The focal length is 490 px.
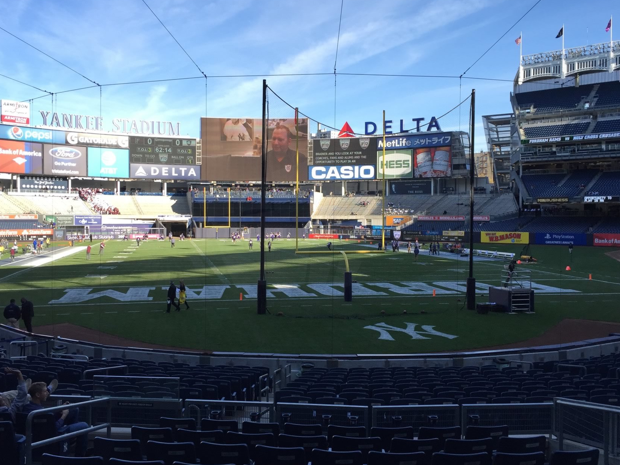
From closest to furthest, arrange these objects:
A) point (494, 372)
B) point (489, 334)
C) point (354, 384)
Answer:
point (354, 384), point (494, 372), point (489, 334)

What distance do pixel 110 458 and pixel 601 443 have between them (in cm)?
572

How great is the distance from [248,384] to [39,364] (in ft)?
14.3

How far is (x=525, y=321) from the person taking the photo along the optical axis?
2005 centimetres

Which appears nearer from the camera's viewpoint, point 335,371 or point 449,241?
point 335,371

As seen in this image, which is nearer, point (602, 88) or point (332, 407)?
point (332, 407)

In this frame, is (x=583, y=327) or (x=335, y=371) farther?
(x=583, y=327)

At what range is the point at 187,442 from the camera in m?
5.12

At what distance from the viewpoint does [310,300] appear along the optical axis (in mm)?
23896

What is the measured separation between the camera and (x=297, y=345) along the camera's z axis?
15.9m

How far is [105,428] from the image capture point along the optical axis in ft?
20.2

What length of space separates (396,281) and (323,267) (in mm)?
8166

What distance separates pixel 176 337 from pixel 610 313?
1794 centimetres

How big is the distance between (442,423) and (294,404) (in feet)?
7.26

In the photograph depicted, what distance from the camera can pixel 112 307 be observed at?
2198cm

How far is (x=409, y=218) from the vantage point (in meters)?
69.2

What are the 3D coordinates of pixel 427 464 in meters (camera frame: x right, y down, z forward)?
(1.14, 2.27, 4.91)

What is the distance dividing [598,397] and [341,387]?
13.2 feet

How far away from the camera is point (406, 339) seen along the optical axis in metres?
16.9

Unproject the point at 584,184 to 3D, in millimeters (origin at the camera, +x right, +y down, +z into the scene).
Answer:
(34488, -6102, 63051)

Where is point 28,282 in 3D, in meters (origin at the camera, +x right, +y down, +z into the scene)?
(-16.61, 2.95, 28.57)

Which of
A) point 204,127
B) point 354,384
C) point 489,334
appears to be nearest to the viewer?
point 354,384

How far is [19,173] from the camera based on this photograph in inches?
3030
